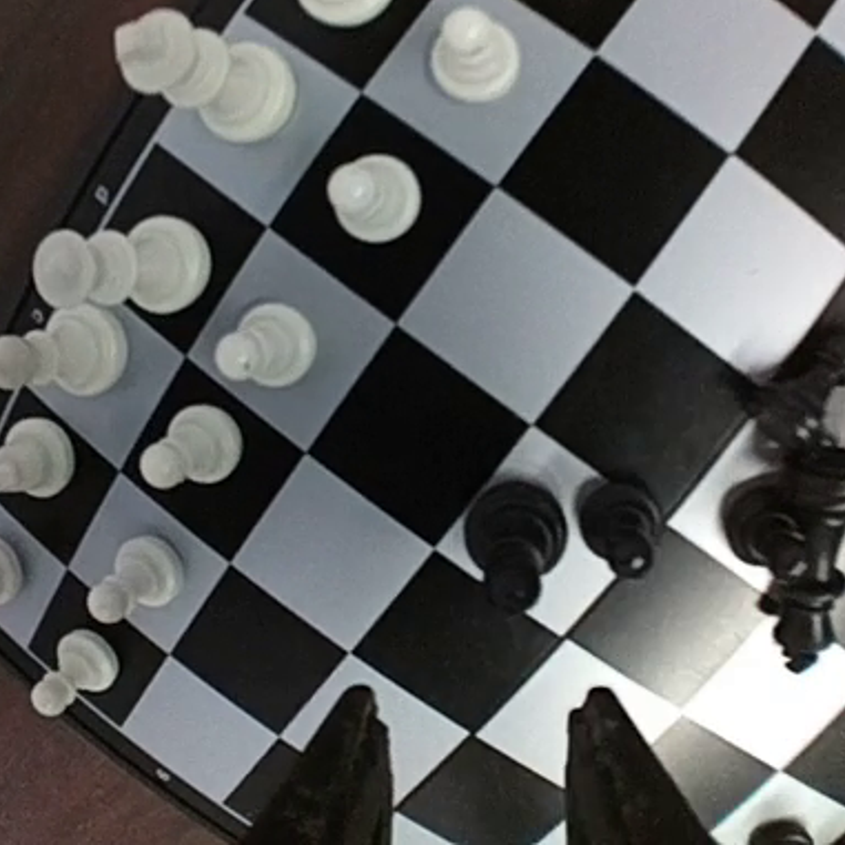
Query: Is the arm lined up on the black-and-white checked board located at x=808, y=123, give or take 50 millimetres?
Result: No
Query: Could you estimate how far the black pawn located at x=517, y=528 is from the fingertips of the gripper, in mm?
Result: 43 millimetres
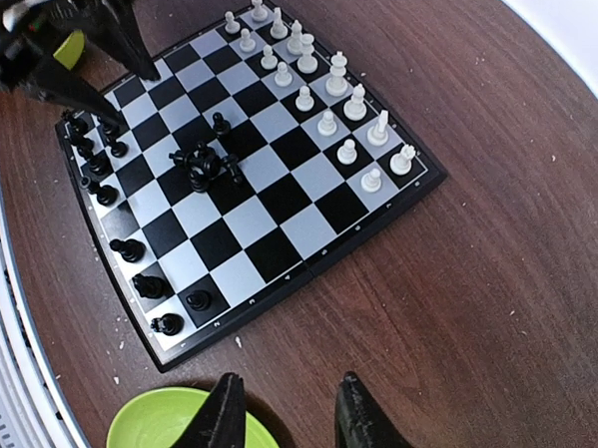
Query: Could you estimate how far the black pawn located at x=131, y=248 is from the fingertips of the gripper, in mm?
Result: 201 millimetres
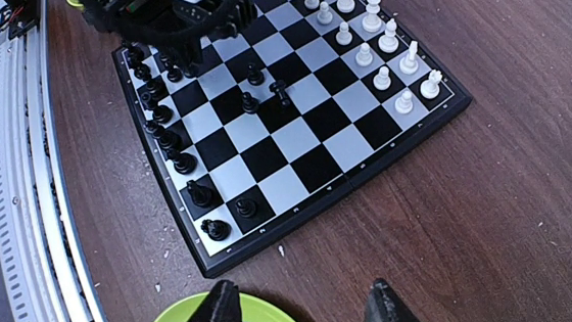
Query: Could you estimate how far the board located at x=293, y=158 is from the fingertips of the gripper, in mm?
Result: 196 millimetres
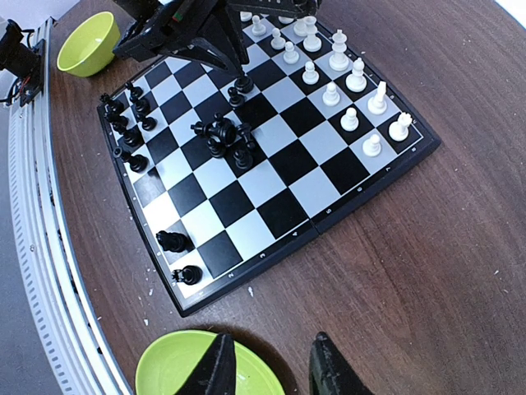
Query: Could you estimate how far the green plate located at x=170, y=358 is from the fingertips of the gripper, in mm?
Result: 189 millimetres
